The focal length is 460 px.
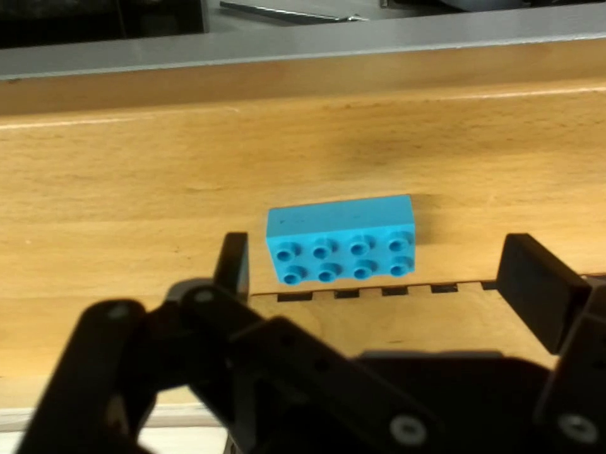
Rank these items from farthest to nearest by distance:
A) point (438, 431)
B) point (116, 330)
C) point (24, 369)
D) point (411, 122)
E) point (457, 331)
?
point (24, 369)
point (457, 331)
point (411, 122)
point (116, 330)
point (438, 431)

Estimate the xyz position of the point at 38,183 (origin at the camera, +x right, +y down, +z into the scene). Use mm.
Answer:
(-119, -19, 206)

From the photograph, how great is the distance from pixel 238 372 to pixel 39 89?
17.3 cm

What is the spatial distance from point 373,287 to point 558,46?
0.456 feet

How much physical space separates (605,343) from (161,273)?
0.682 ft

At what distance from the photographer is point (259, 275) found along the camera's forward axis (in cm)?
24.7

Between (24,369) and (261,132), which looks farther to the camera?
(24,369)

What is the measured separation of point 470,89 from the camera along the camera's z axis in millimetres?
172

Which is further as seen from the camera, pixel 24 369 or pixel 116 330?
pixel 24 369

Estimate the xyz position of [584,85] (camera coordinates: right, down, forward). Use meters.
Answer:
(0.101, -0.051, 0.170)

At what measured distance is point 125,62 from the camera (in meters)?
0.22

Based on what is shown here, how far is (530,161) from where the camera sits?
0.19 m

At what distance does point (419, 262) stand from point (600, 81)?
108 mm

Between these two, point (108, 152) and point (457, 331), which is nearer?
point (108, 152)

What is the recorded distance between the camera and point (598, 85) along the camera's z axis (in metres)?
0.17

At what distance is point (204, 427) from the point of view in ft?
1.01

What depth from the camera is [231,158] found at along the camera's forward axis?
7.62 inches

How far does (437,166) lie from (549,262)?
0.07m

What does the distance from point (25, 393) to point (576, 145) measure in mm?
373

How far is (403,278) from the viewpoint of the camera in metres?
0.25

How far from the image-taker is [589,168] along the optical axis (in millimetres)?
193

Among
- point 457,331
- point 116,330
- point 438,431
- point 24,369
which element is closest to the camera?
point 438,431

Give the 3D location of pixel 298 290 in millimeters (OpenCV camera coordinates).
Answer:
(-2, 35, 256)
